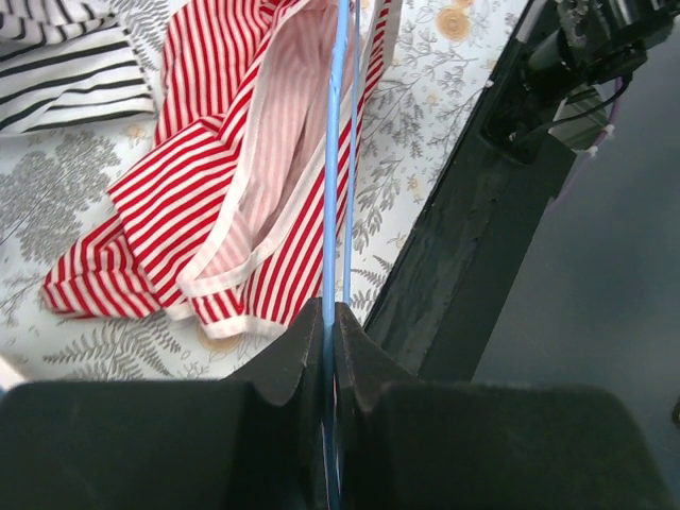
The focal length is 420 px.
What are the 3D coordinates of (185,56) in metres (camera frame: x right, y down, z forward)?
(-0.118, -0.162, 0.332)

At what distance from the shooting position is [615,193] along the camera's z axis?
485 mm

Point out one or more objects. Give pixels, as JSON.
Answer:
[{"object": "light-blue hanger", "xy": [332, 159]}]

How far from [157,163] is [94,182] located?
0.275ft

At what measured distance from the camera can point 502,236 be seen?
1.451 feet

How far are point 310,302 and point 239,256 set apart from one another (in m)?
0.192

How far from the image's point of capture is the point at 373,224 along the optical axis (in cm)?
41.1

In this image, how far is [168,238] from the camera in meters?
0.303

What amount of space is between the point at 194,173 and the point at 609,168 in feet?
1.529

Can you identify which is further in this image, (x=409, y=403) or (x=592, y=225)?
(x=592, y=225)

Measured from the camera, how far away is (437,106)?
441mm

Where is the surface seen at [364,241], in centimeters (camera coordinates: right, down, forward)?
(3.2, -1.7, 40.7)

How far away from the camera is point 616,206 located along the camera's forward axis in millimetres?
483

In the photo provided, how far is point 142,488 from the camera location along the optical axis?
0.028 meters

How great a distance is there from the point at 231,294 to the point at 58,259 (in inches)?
6.28

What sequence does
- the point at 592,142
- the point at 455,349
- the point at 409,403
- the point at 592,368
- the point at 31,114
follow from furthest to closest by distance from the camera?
1. the point at 592,142
2. the point at 592,368
3. the point at 455,349
4. the point at 31,114
5. the point at 409,403

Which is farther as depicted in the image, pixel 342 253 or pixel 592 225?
pixel 592 225

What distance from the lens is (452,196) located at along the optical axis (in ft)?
1.424
